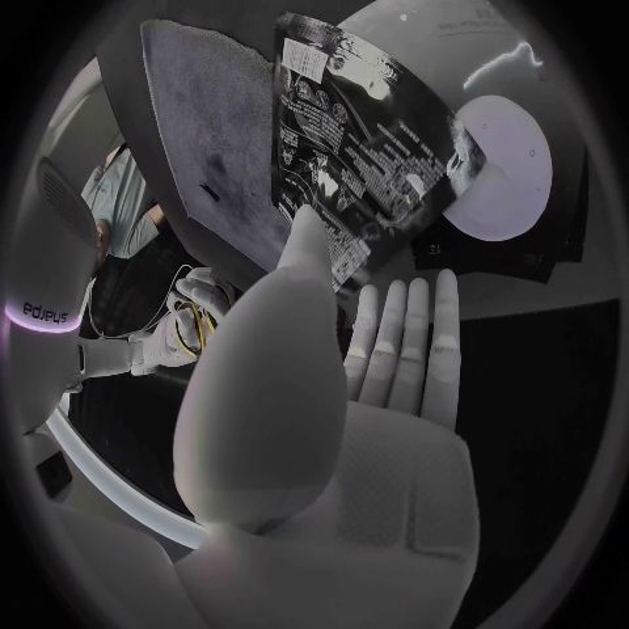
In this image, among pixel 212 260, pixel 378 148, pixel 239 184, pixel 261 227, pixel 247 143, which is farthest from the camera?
pixel 212 260

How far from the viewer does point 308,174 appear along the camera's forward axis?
0.135 metres

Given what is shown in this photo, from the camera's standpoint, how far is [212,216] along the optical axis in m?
0.280

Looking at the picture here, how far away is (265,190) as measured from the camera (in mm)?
178

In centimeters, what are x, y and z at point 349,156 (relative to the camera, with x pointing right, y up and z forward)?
(2.4, 9.1, 10.6)

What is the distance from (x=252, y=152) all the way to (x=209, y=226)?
247 millimetres

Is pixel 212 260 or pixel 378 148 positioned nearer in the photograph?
pixel 378 148

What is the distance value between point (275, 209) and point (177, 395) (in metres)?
1.514

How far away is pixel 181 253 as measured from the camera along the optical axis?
1.111 meters

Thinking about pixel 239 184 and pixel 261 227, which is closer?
pixel 239 184

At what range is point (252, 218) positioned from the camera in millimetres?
234

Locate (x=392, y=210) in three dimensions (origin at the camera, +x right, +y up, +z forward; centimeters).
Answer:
(6.0, 6.6, 12.2)

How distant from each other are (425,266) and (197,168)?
11.83 inches

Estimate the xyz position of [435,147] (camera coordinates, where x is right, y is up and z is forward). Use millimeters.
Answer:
(72, 81, 73)

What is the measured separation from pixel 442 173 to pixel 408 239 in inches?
2.20

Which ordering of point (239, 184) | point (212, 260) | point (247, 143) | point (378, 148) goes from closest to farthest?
point (378, 148), point (247, 143), point (239, 184), point (212, 260)

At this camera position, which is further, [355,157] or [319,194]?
[319,194]

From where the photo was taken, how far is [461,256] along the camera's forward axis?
122 mm

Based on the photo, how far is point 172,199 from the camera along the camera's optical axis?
293 millimetres

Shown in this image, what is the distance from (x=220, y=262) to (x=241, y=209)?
34.7 centimetres

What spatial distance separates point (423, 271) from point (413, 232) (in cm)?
5.6

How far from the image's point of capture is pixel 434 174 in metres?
0.086

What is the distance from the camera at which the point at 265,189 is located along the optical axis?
177mm
